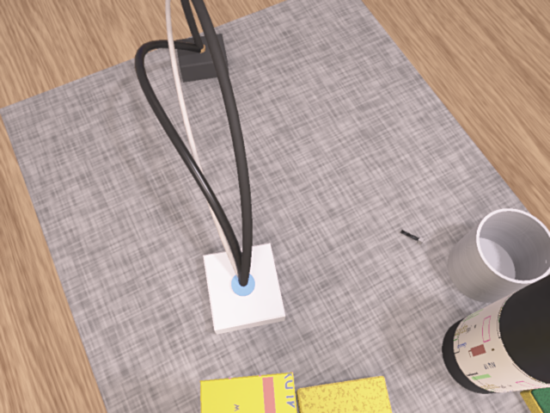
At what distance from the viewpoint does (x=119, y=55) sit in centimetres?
178.9

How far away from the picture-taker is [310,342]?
582mm

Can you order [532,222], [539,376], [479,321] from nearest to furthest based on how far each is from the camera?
[539,376] < [479,321] < [532,222]

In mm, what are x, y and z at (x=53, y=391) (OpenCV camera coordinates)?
(-605, 504, 1320)

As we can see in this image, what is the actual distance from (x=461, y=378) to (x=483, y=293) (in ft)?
0.336

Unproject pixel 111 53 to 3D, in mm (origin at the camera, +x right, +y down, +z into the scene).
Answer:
(-607, -565, 1791)

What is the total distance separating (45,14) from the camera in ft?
6.109

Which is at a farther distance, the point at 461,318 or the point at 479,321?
the point at 461,318

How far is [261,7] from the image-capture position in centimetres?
189.8

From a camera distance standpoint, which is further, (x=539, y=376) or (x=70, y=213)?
(x=70, y=213)

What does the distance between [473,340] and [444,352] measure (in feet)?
0.288

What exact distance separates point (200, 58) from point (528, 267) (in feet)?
1.704

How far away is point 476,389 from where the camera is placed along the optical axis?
1.782ft

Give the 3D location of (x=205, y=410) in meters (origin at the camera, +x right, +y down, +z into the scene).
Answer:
(-0.039, 0.115, 0.272)

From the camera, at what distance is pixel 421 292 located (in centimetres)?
60.9

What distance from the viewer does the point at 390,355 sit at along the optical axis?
1.894ft

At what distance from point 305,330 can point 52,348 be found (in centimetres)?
105.3

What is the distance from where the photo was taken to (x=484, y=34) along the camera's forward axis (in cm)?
186.3

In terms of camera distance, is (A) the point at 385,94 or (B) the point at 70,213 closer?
(B) the point at 70,213

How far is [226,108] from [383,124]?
330 mm

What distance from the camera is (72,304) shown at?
23.42 inches

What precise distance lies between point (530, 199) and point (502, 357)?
131.5 cm

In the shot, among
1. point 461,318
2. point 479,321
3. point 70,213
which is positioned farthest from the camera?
point 70,213
